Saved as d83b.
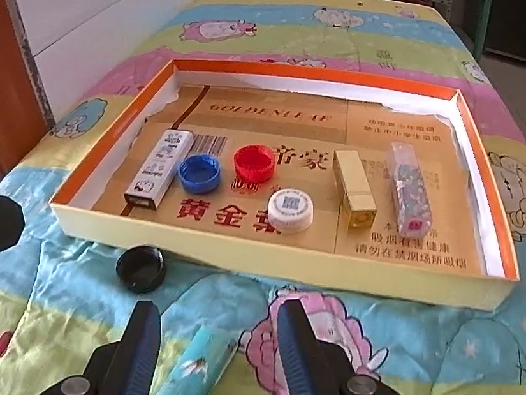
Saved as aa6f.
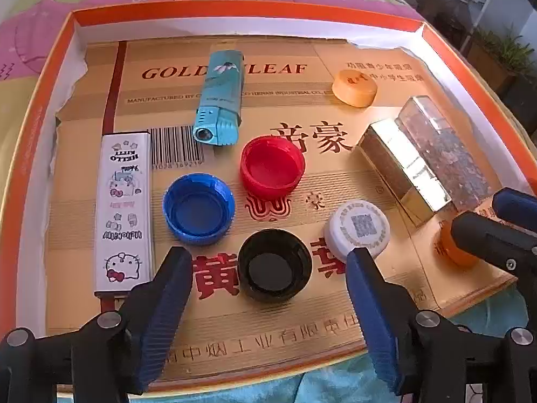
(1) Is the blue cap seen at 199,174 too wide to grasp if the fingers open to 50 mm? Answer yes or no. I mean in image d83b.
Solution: No
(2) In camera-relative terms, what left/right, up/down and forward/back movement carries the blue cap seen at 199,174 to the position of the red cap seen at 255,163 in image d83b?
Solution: Right 42 mm, up 9 mm and forward 4 mm
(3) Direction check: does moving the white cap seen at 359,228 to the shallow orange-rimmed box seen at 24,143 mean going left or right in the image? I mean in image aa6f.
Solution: Left
